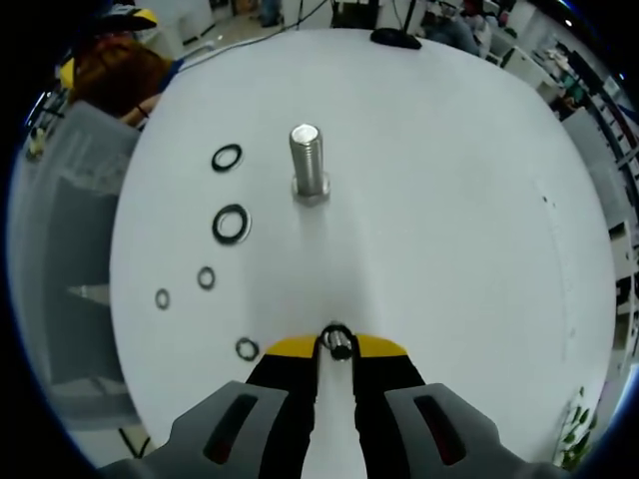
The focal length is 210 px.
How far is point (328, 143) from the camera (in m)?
0.185
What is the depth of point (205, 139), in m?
0.190
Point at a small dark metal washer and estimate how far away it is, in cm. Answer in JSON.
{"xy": [234, 147], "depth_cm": 18.5}
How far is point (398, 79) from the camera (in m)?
0.224
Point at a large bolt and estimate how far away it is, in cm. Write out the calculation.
Location: (312, 187)
Edge pixels: (294, 165), (323, 164)
Size in the image = √((323 - 294)² + (165 - 164)²) = 29 px
True size ≈ 1.9 cm
Distance from the camera = focal length · true size / size in the image = 210 · 1.9 / 29 = 13.8 cm
